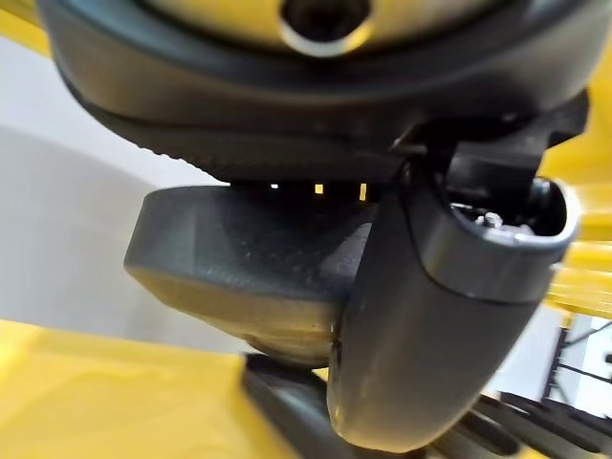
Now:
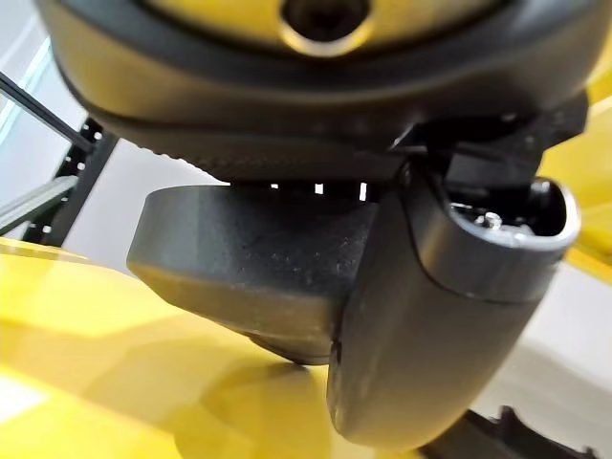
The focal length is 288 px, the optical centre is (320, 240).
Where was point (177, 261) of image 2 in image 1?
moved
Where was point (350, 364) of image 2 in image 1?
on the gripper
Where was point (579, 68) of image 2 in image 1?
on the gripper
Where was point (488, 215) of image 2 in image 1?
on the gripper
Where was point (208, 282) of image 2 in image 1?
moved
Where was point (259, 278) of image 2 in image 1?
moved
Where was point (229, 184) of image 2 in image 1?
on the gripper
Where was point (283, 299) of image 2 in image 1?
moved
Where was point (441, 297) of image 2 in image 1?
on the gripper
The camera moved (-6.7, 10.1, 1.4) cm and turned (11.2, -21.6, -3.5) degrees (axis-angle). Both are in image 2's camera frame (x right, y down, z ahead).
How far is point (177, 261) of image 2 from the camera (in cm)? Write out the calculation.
In image 1: it moved, so can't triangulate
Depth ~ 8.8 cm
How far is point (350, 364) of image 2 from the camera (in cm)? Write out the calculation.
In image 1: it moves with the camera, so can't triangulate
Depth ~ 8.4 cm
